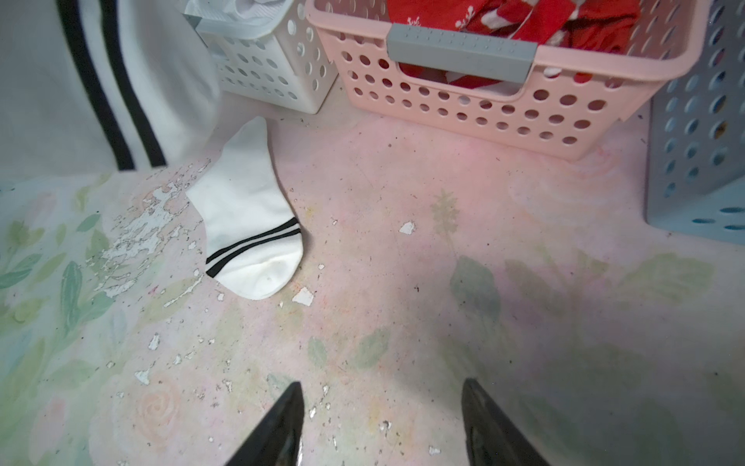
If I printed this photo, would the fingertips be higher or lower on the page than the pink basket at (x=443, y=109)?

Lower

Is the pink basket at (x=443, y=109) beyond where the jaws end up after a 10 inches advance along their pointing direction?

No

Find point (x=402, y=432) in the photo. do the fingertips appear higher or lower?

Higher

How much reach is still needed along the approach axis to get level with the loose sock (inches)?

6

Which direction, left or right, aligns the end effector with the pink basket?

right

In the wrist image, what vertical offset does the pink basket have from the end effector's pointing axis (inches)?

3 up

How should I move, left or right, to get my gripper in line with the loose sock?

left

